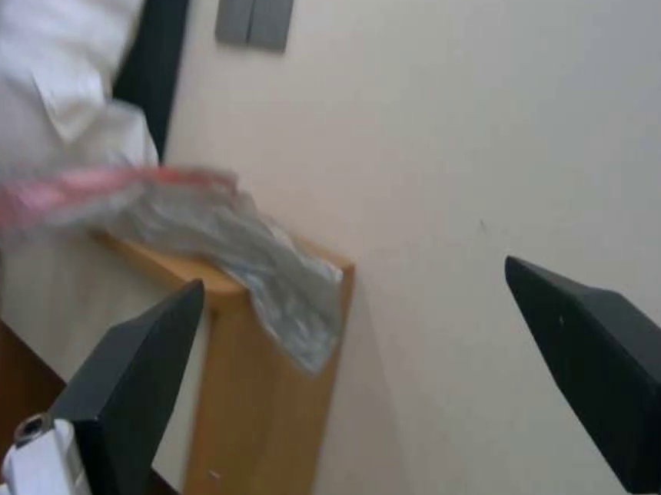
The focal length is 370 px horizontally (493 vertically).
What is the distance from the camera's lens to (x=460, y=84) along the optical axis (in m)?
0.559

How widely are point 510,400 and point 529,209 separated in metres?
0.206

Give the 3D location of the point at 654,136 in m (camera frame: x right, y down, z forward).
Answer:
(0.397, -0.103, 0.459)

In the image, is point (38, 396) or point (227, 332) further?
point (38, 396)

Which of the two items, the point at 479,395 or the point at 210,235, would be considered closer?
the point at 210,235

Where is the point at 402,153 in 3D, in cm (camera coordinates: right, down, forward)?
(11.5, -11.4, 60.2)

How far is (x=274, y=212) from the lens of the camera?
71.4cm

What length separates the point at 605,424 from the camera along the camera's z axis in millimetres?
86

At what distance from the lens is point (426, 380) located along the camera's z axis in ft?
1.953

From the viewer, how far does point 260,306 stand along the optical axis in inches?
14.14

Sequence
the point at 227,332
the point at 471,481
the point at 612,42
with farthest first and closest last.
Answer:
1. the point at 471,481
2. the point at 612,42
3. the point at 227,332

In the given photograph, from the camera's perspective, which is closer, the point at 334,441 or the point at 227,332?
the point at 227,332

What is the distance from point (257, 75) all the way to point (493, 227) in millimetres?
477

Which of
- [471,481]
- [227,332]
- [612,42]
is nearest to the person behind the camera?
[227,332]

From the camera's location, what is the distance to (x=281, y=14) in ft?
2.261

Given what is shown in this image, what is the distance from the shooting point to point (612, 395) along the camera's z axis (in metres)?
0.083

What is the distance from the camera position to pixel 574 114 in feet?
1.626

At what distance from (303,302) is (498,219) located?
0.335 metres

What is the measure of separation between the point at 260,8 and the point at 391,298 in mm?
476

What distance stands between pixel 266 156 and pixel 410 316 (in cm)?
35.1

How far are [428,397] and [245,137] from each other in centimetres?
49.3

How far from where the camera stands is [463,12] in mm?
553

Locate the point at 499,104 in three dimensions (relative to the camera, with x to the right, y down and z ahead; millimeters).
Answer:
(243, -153, 535)
